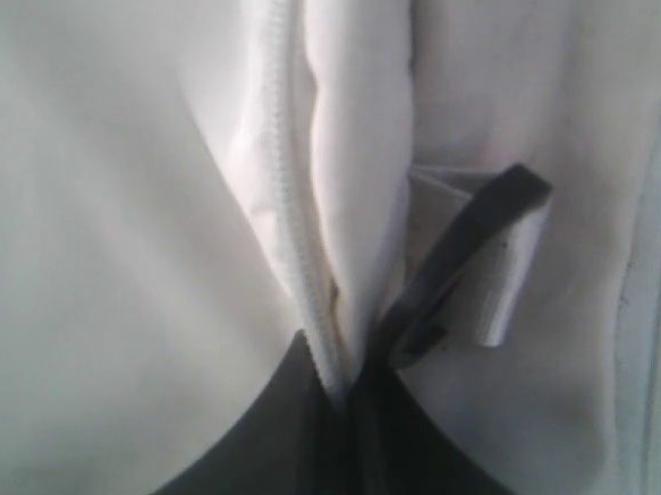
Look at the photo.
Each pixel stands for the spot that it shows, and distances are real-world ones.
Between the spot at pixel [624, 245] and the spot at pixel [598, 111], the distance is 3.2 cm.
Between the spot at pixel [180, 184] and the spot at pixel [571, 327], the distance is 10.7 cm.
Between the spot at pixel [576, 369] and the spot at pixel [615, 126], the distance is 5.9 cm.
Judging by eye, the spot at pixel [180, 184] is 15.1 cm from the camera.
